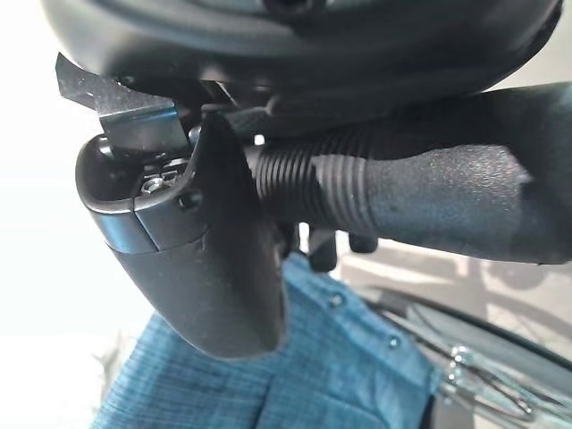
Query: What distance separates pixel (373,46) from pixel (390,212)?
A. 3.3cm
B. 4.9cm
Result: A
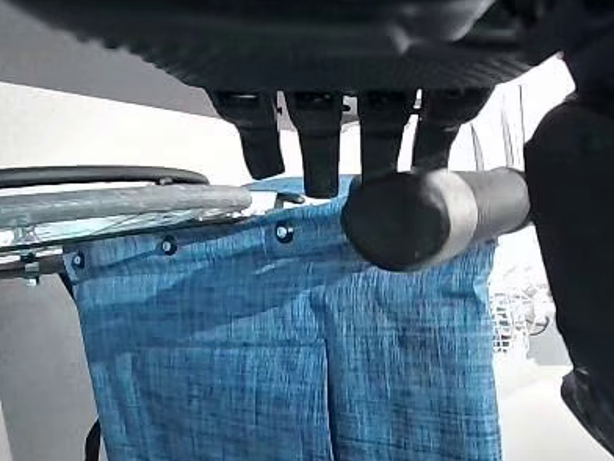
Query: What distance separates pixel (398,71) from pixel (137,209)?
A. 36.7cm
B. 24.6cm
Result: B
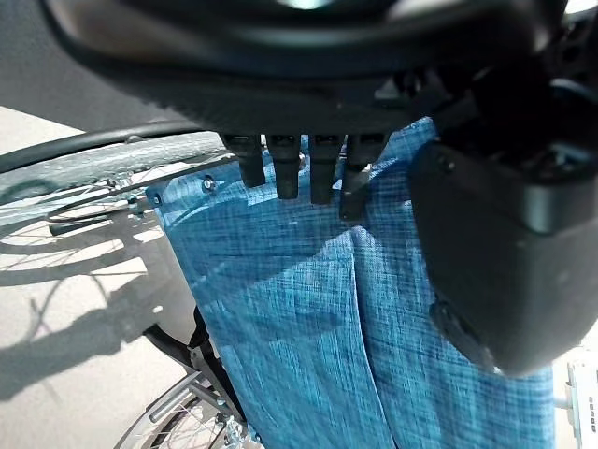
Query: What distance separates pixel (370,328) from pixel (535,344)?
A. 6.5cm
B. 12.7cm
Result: B
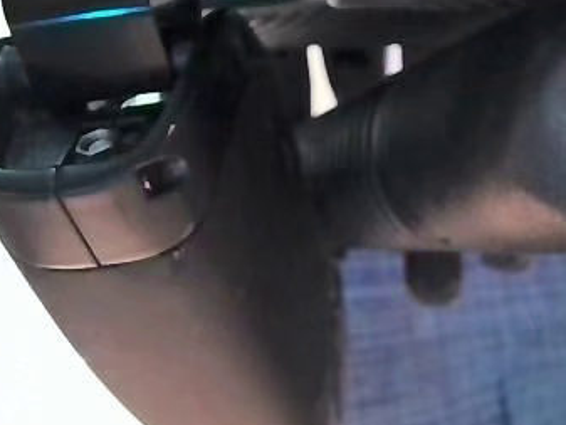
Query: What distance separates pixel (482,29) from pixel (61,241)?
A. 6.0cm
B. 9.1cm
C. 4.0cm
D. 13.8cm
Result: A
